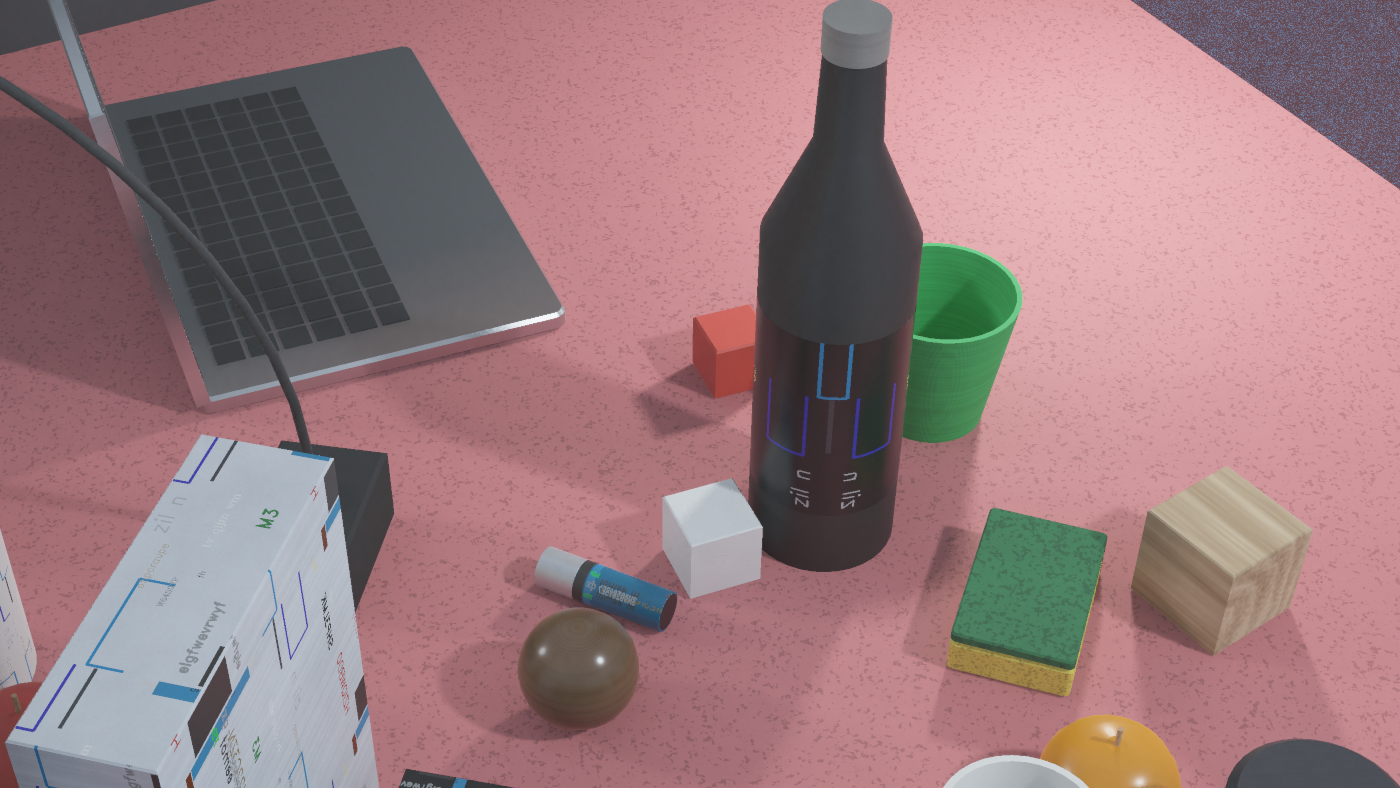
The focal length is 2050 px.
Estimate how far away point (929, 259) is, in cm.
112.6
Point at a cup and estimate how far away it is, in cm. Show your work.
Position in the image: (958, 367)
Endpoints: (954, 439), (975, 250)
Size in the image = √((975 - 954)² + (439 - 250)²) = 190 px
Actual size ≈ 10.4 cm
Distance = focal length × actual size / size in the image = 2050 × 10.4 / 190 = 112.2 cm
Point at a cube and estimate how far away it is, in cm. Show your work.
Position in the image: (725, 349)
Endpoints: (722, 396), (724, 310)
Size in the image = √((724 - 722)² + (396 - 310)²) = 86 px
Actual size ≈ 4.8 cm
Distance = focal length × actual size / size in the image = 2050 × 4.8 / 86 = 114.4 cm
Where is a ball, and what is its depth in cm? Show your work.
Position in the image: (578, 668)
Endpoints: (578, 608), (578, 729)
Size in the image = 729 - 608 = 121 px
Actual size ≈ 5.5 cm
Distance = focal length × actual size / size in the image = 2050 × 5.5 / 121 = 93.2 cm
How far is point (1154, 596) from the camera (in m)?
1.026
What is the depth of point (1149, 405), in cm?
114.8
